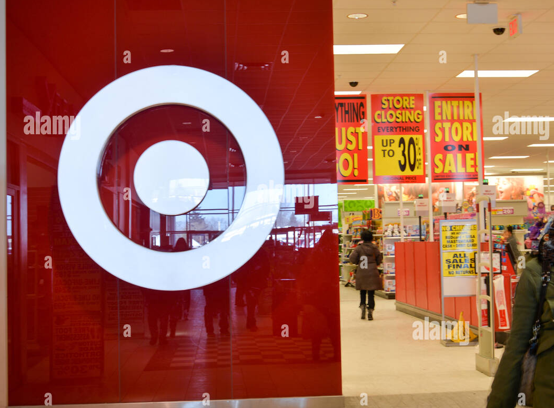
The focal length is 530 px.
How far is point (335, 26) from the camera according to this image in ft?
21.6

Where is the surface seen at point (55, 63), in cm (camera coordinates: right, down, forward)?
(-183, -116, 443)

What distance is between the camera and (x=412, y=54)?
7.62m

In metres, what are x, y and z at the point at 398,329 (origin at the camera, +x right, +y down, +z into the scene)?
(1.97, 2.04, 8.53)

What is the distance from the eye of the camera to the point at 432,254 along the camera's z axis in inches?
337

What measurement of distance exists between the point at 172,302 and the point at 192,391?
2.44ft

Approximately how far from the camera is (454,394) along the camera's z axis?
4824 millimetres

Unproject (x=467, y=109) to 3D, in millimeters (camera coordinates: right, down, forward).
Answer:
(3140, -1546, 8683)

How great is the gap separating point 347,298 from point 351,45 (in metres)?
7.51

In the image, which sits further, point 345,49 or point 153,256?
point 345,49

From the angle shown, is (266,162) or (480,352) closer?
(266,162)

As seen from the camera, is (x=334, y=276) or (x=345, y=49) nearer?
(x=334, y=276)

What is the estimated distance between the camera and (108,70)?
4.44 metres

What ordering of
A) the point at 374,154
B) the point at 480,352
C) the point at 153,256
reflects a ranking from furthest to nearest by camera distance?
the point at 374,154, the point at 480,352, the point at 153,256

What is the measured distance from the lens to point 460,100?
8.66m

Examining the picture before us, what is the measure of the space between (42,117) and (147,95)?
89 cm

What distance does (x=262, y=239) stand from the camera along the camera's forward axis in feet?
14.2

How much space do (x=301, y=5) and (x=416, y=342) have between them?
499cm

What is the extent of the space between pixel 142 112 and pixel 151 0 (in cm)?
93

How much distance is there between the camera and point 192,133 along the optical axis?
4.41 meters

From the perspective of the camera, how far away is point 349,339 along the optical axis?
7.76 meters

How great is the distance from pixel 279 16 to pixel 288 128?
0.94 m

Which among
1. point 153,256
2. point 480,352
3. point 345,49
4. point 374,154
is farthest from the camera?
point 374,154
